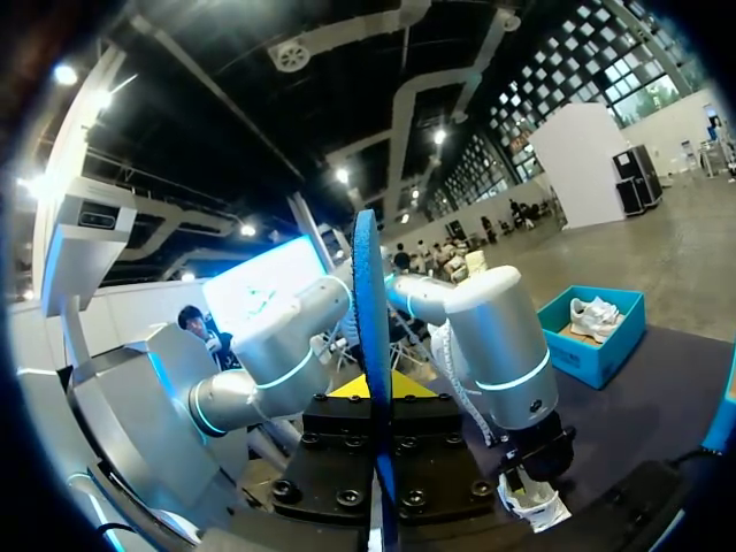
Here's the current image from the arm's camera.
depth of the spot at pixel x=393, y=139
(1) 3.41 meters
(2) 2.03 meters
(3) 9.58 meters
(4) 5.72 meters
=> (4) 5.72 meters
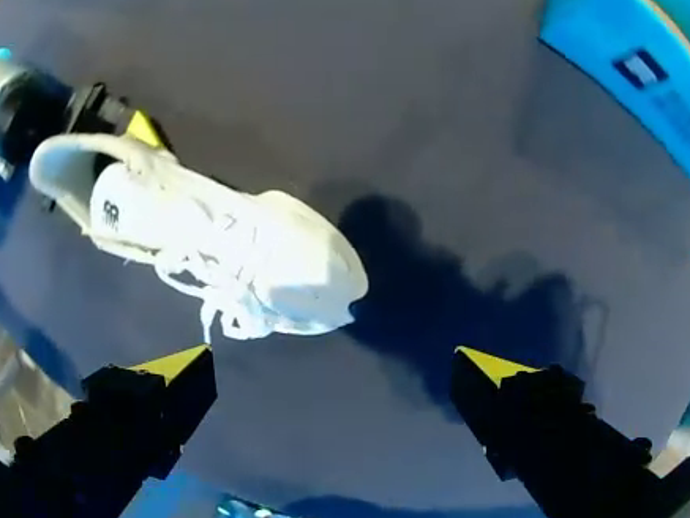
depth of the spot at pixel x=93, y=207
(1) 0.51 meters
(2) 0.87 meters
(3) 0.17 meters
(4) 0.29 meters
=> (3) 0.17 meters
